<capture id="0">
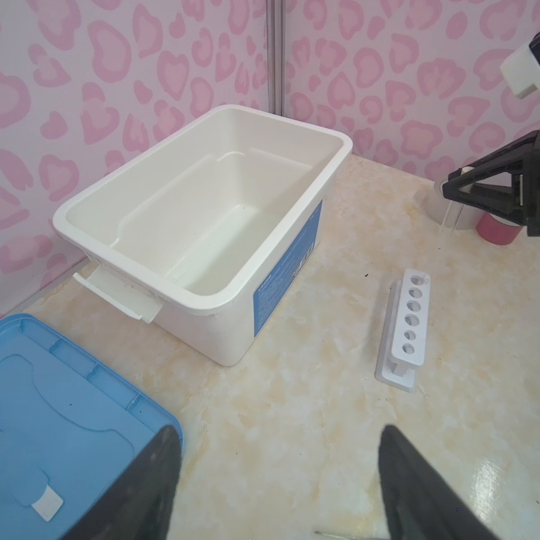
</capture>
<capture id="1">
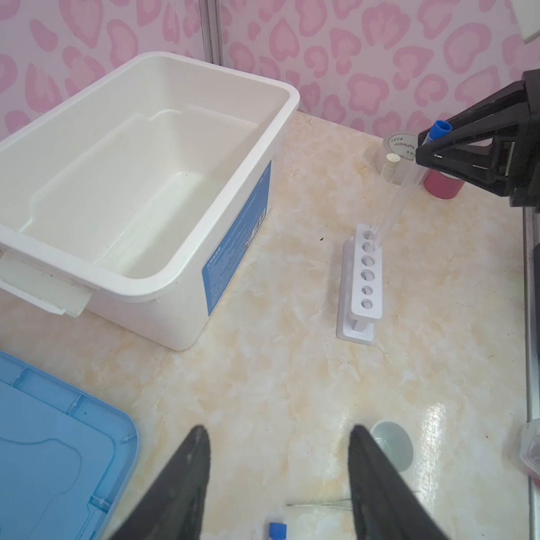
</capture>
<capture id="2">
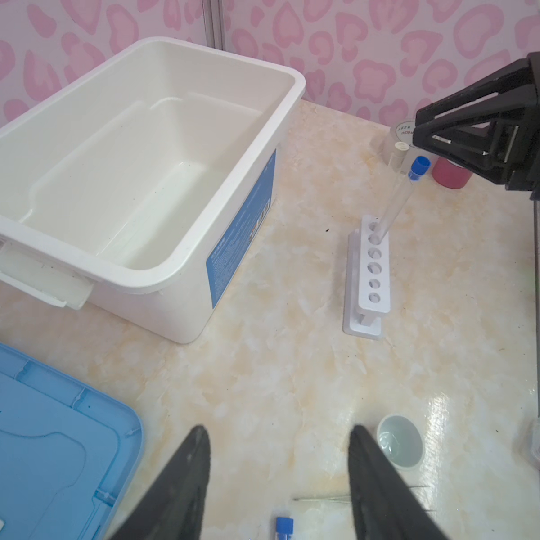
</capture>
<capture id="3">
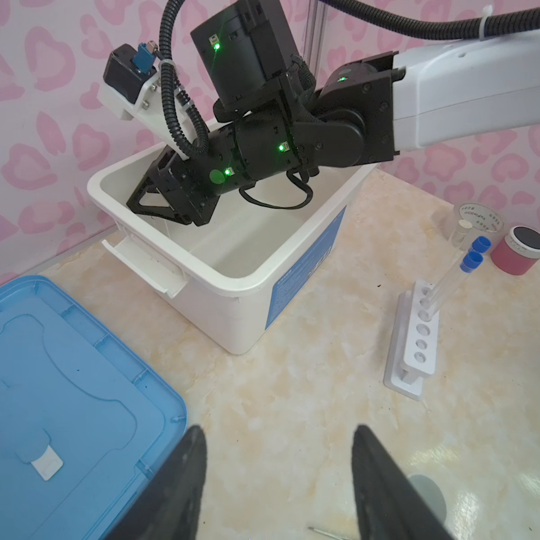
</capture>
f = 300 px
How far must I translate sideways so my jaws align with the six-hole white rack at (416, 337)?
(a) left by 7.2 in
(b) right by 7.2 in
b
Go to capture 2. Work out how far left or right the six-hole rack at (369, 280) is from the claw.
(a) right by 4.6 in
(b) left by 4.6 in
a
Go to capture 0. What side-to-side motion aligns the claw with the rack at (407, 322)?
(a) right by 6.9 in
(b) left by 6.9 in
a
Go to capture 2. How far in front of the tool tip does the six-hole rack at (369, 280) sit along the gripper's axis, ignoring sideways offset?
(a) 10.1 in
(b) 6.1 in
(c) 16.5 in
a
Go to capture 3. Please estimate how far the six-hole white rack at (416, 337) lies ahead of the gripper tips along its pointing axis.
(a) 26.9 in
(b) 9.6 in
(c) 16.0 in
b
